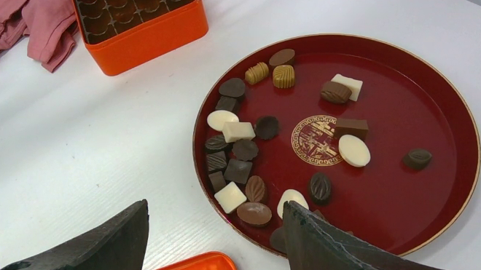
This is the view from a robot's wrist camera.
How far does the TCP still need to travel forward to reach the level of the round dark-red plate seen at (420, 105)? It's 21.1 cm.
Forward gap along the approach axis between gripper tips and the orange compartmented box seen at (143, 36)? 35.5 cm more.
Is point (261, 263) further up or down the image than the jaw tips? In the image, point (261, 263) appears further down.
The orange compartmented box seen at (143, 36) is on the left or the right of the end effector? I'd say left.
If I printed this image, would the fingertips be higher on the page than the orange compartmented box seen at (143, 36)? No.
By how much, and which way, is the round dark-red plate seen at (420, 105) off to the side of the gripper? Approximately 24.0 cm right.
